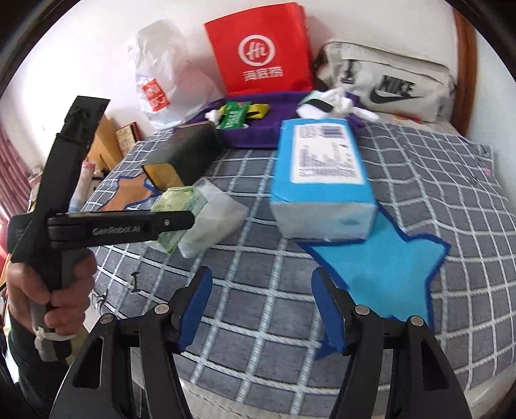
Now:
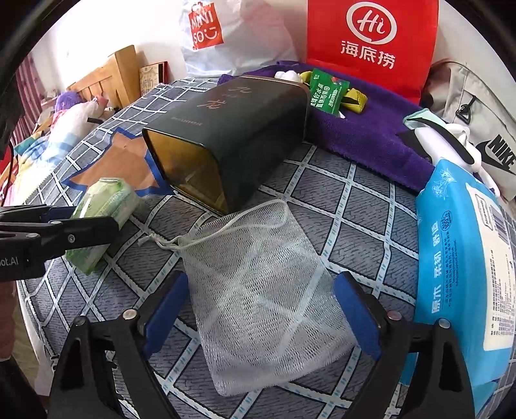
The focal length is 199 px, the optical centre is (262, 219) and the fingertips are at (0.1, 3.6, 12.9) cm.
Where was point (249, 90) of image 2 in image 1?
[183, 135]
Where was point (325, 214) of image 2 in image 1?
[231, 177]
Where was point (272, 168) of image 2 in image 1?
[206, 167]
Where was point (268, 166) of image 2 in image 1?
[201, 166]
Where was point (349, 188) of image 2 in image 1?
[245, 161]
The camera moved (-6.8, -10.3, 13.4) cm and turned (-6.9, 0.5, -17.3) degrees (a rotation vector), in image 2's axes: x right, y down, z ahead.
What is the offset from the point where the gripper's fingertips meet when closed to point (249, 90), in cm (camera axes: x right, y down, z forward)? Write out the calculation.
In image 1: (183, 135)
Lens distortion: too large to triangulate
Estimated depth ≈ 13.0 cm
Right of the camera ≈ -1.0 cm
Down from the camera ≈ -10.0 cm
Offset = (right, down, depth) − fingertips = (-1.0, -10.0, 13.0) − (0.1, 3.6, 12.9) = (-1.1, -13.6, 0.1) cm
Between the fingers? no
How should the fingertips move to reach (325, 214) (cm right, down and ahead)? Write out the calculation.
In image 1: (231, 177)
Lens distortion: small
Corrected for the turn = (231, 177) rotated by (6.9, -0.5, 17.3) degrees = (246, 143)
Parallax in x = 246 − 325 = -79 px
Pixels from centre = 246 − 262 = -16 px
Depth = (focal length × move right − pixels from centre × move ahead) ÷ parallax = (199 × (-6.8) − (-16) × 13.4) ÷ (-79) = (-1353.2 − (-214.4)) ÷ (-79) = -1138.8 ÷ (-79) = 14.4 cm
Right of the camera ≈ 4.8 cm
Down from the camera ≈ -0.4 cm
Offset = (right, down, depth) − fingertips = (4.8, -0.4, 14.4) − (0.1, 3.6, 12.9) = (4.7, -4.0, 1.5) cm
Between the fingers? no
